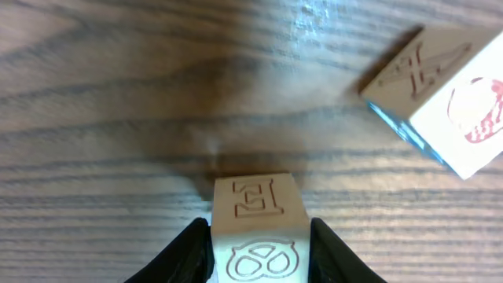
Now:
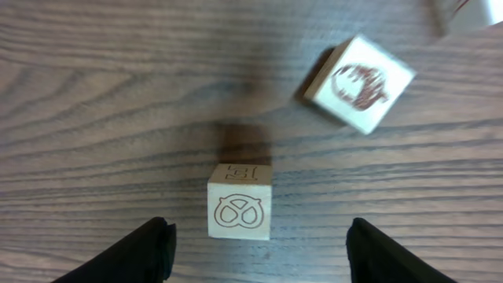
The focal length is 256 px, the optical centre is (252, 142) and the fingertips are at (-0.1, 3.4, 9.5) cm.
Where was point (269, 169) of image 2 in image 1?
[295, 189]
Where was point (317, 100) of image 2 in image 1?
[408, 122]
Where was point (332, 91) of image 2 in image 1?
[445, 113]
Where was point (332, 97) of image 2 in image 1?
[437, 121]
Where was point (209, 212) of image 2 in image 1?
[218, 267]
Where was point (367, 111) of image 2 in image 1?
[476, 145]
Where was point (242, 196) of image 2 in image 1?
[267, 241]
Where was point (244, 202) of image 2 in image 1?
[269, 249]
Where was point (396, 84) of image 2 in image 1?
out of view
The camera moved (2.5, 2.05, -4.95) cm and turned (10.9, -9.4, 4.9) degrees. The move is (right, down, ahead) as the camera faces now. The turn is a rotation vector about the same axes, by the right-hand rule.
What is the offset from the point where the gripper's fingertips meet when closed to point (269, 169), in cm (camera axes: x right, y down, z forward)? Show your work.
Match in image 1: (295, 189)
Lens distortion: small
With the camera's turn undone = (295, 189) rotated by (-10.9, 9.4, -4.9) degrees = (350, 239)
Parallax in x = 350 - 269 = 81 px
Pixels from centre = 350 - 252 = 98 px
Depth = (focal length * move right - pixels from centre * move ahead) / parallax = (256 * 2.5 - 98 * (-4.95)) / 81 = (640 - (-485.1)) / 81 = 1125.1 / 81 = 13.9 cm
Right of the camera = (x - centre x) * depth / focal length = (269 - 252) * 13.9 / 256 = 0.9 cm
Down from the camera = (y - centre y) * depth / focal length = (169 - 142) * 13.9 / 256 = 1.5 cm
From the fingertips = (right, down, depth) - fingertips = (0.9, 1.5, 13.9) - (-0.1, 3.4, 9.5) = (1.0, -1.9, 4.4) cm
Between the fingers? no
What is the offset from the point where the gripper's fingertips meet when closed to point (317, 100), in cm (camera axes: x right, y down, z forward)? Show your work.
Match in image 1: (408, 122)
Lens distortion: small
With the camera's turn undone = (408, 122) rotated by (-10.9, 9.4, -4.9) degrees = (472, 155)
Parallax in x = 472 - 317 = 155 px
Pixels from centre = 472 - 252 = 220 px
Depth = (focal length * move right - pixels from centre * move ahead) / parallax = (256 * 2.5 - 220 * (-4.95)) / 155 = (640 - (-1089)) / 155 = 1729 / 155 = 11.2 cm
Right of the camera = (x - centre x) * depth / focal length = (317 - 252) * 11.2 / 256 = 2.8 cm
Down from the camera = (y - centre y) * depth / focal length = (100 - 142) * 11.2 / 256 = -1.8 cm
From the fingertips = (right, down, depth) - fingertips = (2.8, -1.8, 11.2) - (-0.1, 3.4, 9.5) = (2.9, -5.2, 1.7) cm
Between the fingers? no
